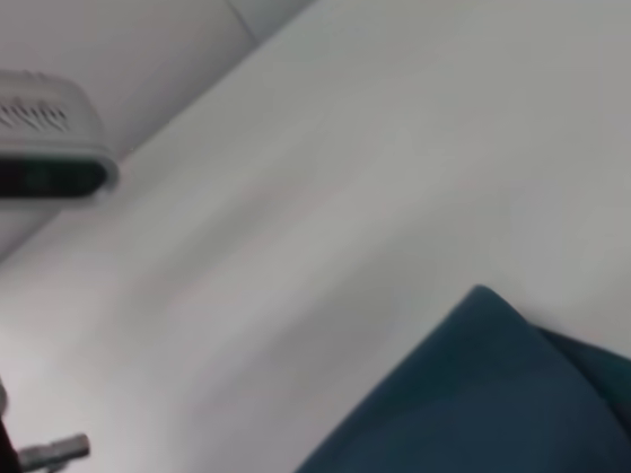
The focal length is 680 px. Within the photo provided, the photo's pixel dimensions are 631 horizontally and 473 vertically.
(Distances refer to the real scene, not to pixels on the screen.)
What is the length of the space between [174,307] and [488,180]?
0.21 m

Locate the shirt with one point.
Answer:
(494, 432)

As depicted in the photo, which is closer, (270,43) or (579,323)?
(579,323)

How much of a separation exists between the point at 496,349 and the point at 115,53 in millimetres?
554

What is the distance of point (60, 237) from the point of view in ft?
2.03

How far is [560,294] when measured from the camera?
0.963 feet

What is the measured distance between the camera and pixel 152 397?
39.3 cm

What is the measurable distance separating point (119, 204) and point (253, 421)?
0.32m

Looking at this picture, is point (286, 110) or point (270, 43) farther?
point (270, 43)

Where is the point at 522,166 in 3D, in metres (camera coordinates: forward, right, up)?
(0.361, 0.109, 0.037)

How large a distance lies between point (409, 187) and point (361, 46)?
205 mm

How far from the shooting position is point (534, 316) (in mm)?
293

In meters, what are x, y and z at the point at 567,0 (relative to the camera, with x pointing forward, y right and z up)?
(0.446, 0.162, 0.152)

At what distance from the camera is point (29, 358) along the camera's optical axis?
0.50 meters

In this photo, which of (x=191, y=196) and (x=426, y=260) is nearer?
(x=426, y=260)

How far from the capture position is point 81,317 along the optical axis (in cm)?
50.0

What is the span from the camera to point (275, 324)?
14.95 inches

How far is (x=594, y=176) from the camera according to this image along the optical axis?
33.0 cm
